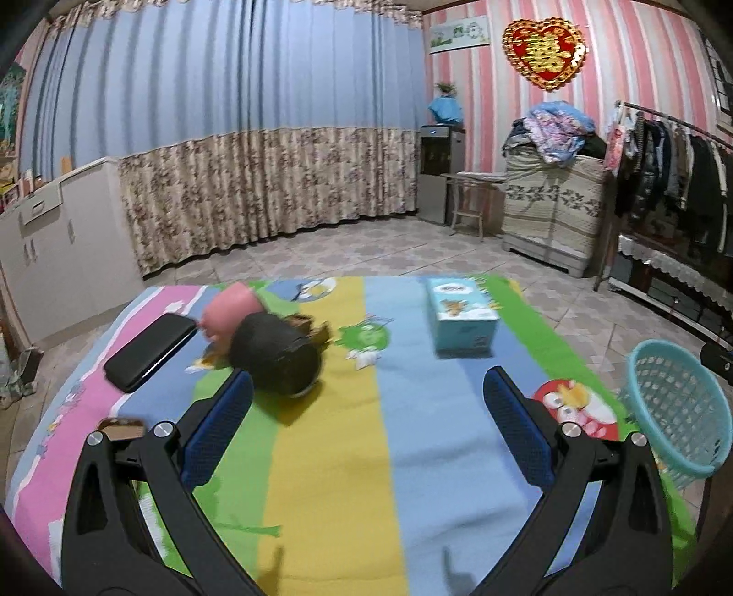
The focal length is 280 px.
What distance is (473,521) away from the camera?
0.139 meters

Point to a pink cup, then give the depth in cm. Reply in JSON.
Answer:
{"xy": [229, 312], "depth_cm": 28.8}

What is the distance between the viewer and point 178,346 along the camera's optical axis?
0.314m

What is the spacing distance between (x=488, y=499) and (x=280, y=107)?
99.24 inches

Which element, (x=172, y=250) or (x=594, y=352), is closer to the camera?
(x=594, y=352)

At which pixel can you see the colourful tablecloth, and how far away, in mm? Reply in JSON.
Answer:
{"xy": [344, 459], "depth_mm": 197}

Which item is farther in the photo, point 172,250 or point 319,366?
point 172,250

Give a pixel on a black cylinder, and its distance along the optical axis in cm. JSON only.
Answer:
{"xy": [277, 362], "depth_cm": 22.3}

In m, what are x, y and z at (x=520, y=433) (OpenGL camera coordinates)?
(0.049, -0.045, -0.073)

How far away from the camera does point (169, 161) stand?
1.539 metres

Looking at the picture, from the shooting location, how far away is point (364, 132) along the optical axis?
2.401 metres

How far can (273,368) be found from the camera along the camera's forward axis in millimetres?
222

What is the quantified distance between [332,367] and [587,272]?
2248mm

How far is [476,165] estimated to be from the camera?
2499mm

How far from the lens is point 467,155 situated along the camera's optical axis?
8.308 ft

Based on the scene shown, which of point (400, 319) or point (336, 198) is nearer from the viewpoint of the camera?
point (400, 319)

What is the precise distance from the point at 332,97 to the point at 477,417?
2653 millimetres

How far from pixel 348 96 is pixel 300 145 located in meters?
0.674

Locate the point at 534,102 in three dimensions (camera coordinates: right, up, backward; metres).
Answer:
(1.481, 1.660, -1.737)

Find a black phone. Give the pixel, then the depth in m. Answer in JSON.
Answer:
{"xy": [151, 351], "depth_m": 0.282}

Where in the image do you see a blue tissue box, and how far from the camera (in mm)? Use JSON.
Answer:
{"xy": [461, 317], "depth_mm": 300}

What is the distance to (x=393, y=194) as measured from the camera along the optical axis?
9.317 ft
